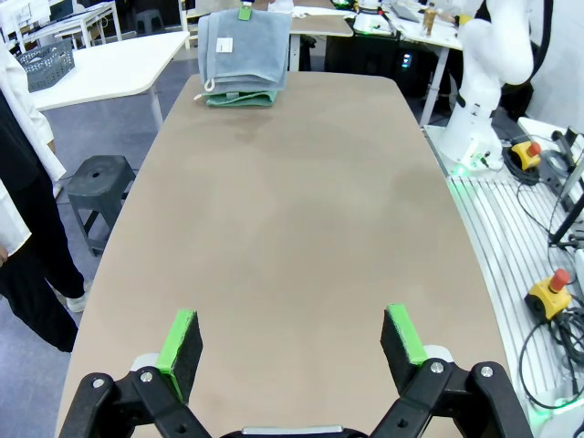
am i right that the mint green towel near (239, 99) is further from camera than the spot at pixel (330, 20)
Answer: No
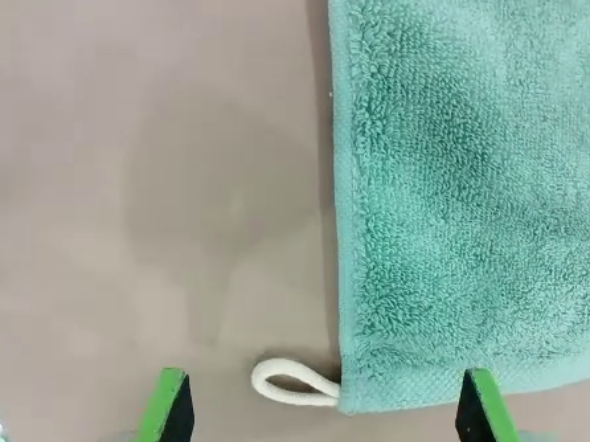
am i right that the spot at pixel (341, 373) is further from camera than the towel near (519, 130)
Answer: Yes
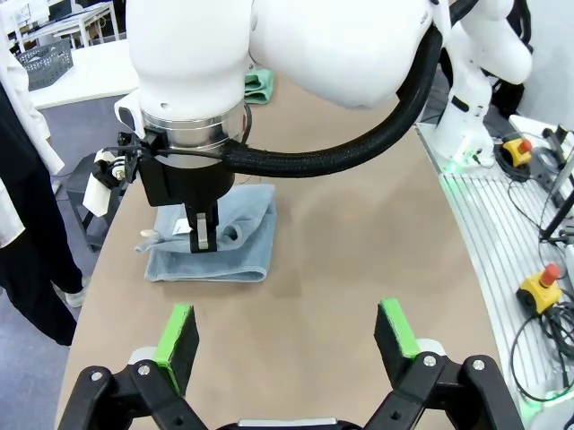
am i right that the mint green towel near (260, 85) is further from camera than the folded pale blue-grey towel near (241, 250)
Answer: Yes
